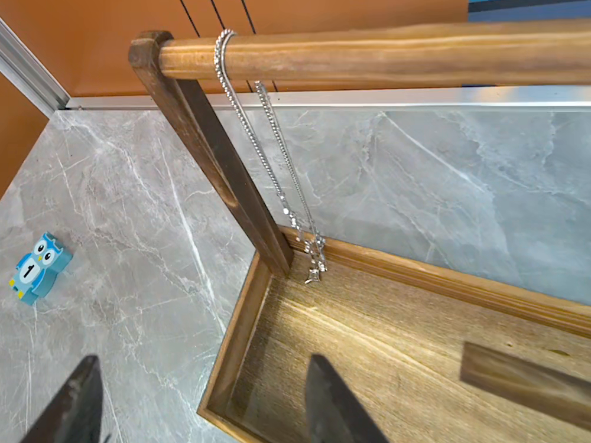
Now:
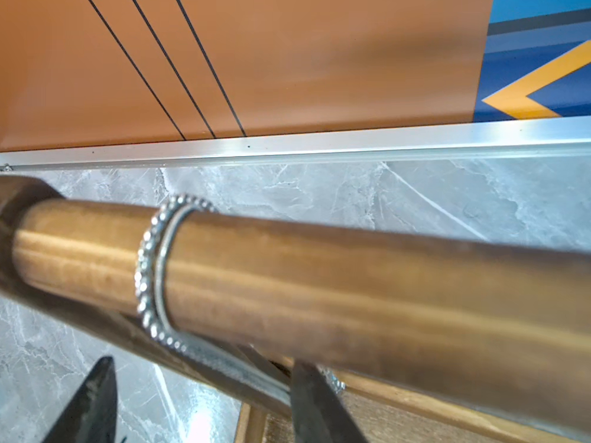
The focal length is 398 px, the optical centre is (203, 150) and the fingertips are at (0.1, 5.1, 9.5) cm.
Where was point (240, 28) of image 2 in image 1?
out of view
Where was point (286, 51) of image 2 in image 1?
[313, 18]
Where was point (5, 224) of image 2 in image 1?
[157, 43]
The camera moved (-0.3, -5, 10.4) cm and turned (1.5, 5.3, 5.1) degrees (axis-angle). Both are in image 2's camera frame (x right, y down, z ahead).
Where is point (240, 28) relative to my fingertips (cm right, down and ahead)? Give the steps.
Same point in image 1: out of view, so can't triangulate
Depth ~ 31.3 cm
Right of the camera ~ 2.9 cm
Down from the camera ~ -9.0 cm
From the fingertips = (right, down, depth) - fingertips = (2.9, -9.0, 31.3) - (0.1, 5.1, 9.5) = (2.8, -14.1, 21.8) cm
Between the fingers? no
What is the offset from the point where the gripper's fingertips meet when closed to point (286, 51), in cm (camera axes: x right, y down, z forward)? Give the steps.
Same point in image 1: (313, 18)
Lens distortion: small, but non-square pixels can throw off triangulation
Depth ~ 32.1 cm
Right of the camera ~ 6.7 cm
Down from the camera ~ -7.5 cm
From the fingertips = (right, down, depth) - fingertips = (6.7, -7.5, 32.1) - (0.1, 5.1, 9.5) = (6.6, -12.6, 22.6) cm
Between the fingers? no
